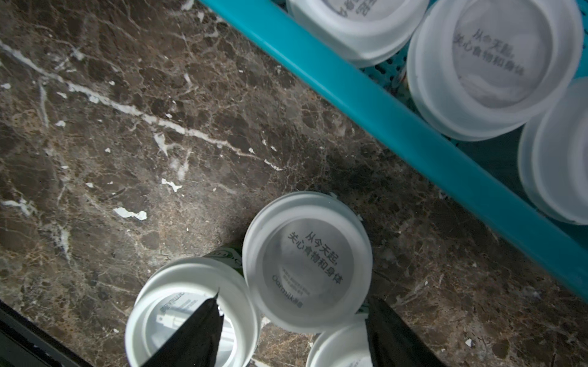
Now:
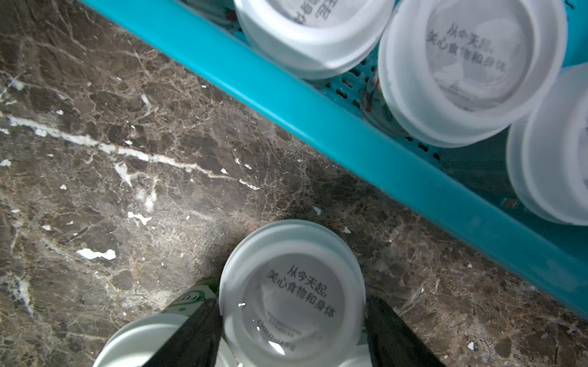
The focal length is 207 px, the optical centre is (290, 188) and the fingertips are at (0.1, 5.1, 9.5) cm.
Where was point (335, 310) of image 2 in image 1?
[343, 278]
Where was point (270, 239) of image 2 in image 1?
[294, 204]
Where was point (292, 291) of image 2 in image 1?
[307, 254]
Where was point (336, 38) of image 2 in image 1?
[373, 32]
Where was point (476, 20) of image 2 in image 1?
[501, 28]
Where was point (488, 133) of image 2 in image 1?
[503, 129]
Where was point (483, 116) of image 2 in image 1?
[500, 111]
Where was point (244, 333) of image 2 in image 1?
[263, 283]
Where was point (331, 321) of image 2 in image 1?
[338, 287]
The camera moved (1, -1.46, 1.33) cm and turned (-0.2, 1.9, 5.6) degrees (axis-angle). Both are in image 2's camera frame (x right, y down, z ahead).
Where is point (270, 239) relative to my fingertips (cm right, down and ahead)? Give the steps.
Same point in image 1: (294, 204)
Lens distortion: small
Without the rotation = (294, 204) rotated by (0.2, -1.9, -5.6) degrees = (289, 203)
Parallax in y = 203 − 239 = -36 px
Pixels from centre = 203 − 188 = 15 px
Depth = (focal length × move down − pixels from centre × move ahead) / parallax = (207 × (-1.46) − 15 × 1.33) / (-36) = (-302.22 − 19.95) / (-36) = -322.17 / (-36) = 8.9 cm
Right of the camera = (x − centre x) × depth / focal length = (270 − 290) × 8.9 / 207 = -0.9 cm
Down from the camera = (y − centre y) × depth / focal length = (239 − 188) × 8.9 / 207 = 2.2 cm
Offset = (right, down, depth) − fingertips = (-0.9, 2.2, 8.9) − (0.1, 5.1, 9.5) = (-1.0, -2.9, -0.6) cm
Would the fingertips close on that exact spot? no
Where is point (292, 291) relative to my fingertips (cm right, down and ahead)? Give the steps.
Same point in image 1: (307, 254)
Lens distortion: small
Without the rotation = (307, 254) rotated by (0.2, -1.9, -5.6) degrees = (306, 251)
Parallax in y = 251 − 291 = -40 px
Pixels from centre = 251 − 188 = 63 px
Depth = (focal length × move down − pixels from centre × move ahead) / parallax = (207 × (-1.46) − 63 × 1.33) / (-40) = (-302.22 − 83.79) / (-40) = -386.01 / (-40) = 9.7 cm
Right of the camera ≈ 0.1 cm
Down from the camera ≈ 4.5 cm
Offset = (right, down, depth) − fingertips = (0.1, 4.5, 9.7) − (0.1, 5.1, 9.5) = (0.0, -0.6, 0.2) cm
Would the fingertips close on that exact spot? yes
